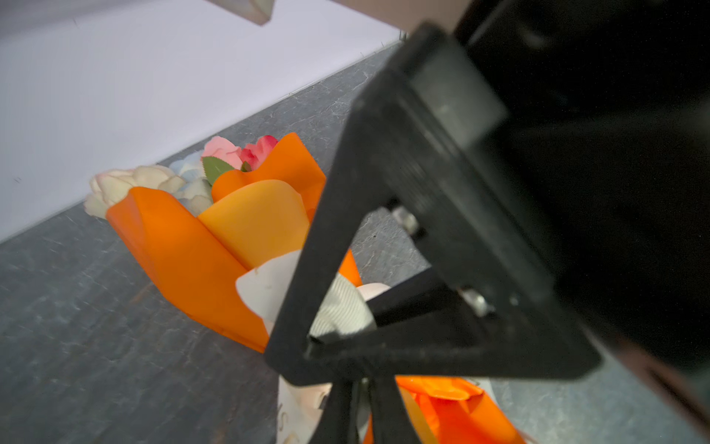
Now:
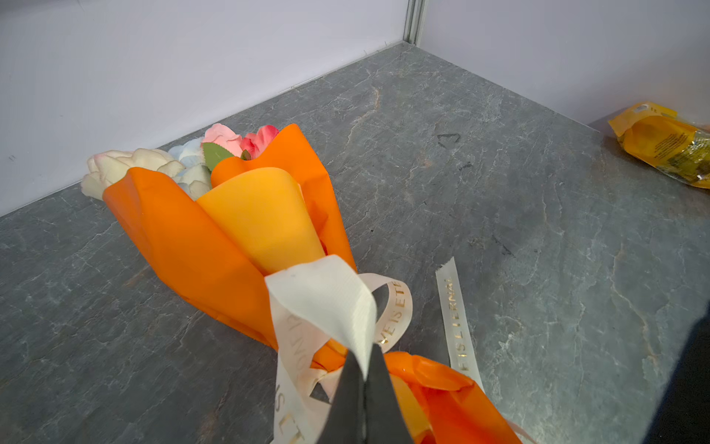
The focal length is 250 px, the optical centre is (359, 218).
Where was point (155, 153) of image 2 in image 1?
[156, 169]
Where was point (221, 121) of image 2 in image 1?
[220, 133]
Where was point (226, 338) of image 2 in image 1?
[232, 351]
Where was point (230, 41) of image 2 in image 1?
[226, 52]
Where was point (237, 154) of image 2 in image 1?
[237, 167]
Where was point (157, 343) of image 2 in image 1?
[164, 359]
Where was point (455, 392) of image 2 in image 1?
[464, 401]
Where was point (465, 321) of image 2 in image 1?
hidden
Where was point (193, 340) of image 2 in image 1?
[200, 355]
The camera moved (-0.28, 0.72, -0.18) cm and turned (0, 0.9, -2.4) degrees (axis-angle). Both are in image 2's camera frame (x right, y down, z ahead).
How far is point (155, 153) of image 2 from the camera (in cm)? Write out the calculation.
In image 1: (156, 169)
Lens distortion: small
With the camera's turn undone = (156, 169) rotated by (0, -0.9, 2.4) degrees = (152, 160)
Parallax in y = 160 - 153 = 7 px, too small to triangulate
Depth by eye ≈ 26.1 cm
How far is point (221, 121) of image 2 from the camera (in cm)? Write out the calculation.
In image 1: (220, 133)
Lens distortion: small
With the camera's turn undone = (220, 133) rotated by (0, -0.9, 2.4) degrees = (219, 126)
Parallax in y = 126 - 121 = 5 px, too small to triangulate
Depth by eye ≈ 43.1 cm
